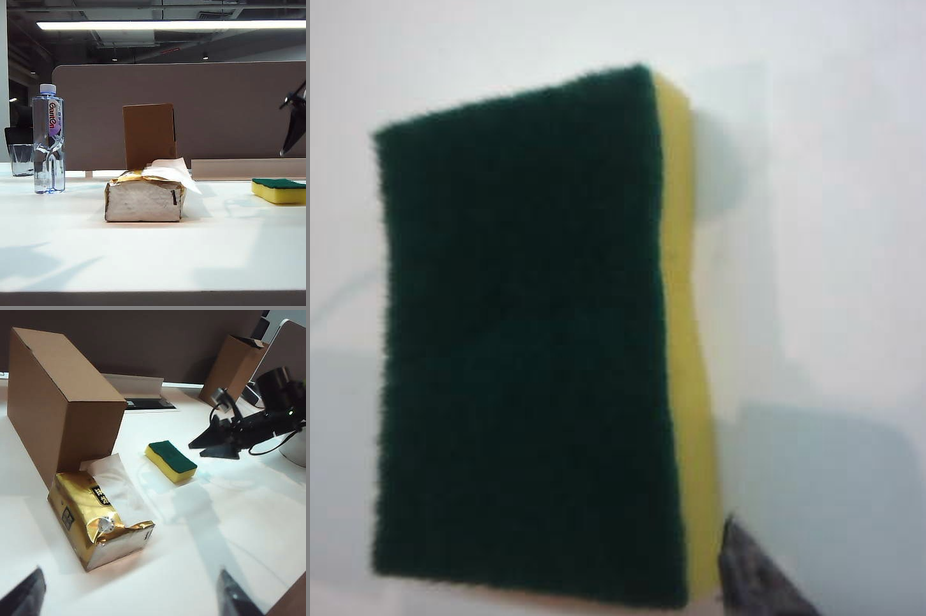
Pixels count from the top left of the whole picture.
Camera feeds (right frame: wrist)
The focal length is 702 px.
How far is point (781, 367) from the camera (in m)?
0.15
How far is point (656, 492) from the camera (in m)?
0.13
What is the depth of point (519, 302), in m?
0.15
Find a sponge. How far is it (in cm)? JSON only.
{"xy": [536, 353], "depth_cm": 14.7}
